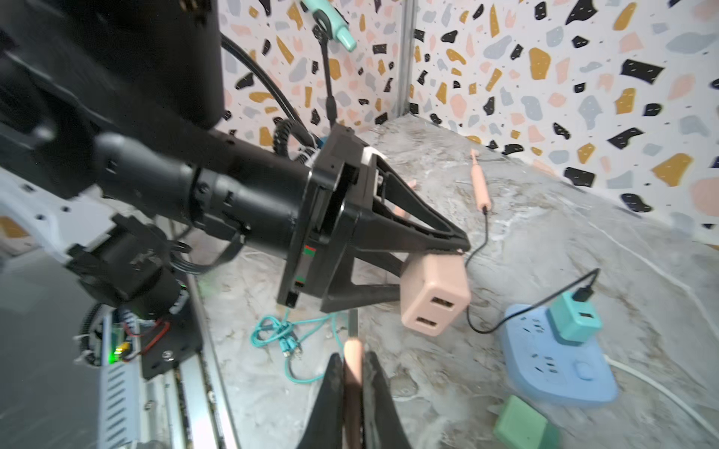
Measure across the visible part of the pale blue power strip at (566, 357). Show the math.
Real size ≈ 10.6 cm
Opposite edges: (512, 381), (598, 344)
Size in pixels = √((598 − 512)² + (381 − 344)²) = 94 px
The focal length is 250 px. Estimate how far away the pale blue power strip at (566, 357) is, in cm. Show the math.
Distance = focal length × real size / size in pixels = 250 × 10.6 / 94 = 28.2 cm
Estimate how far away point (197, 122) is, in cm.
11.3
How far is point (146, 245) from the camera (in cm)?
31.1
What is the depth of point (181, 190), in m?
0.126
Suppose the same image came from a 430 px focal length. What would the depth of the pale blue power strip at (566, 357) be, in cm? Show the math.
Distance = focal length × real size / size in pixels = 430 × 10.6 / 94 = 48.5 cm
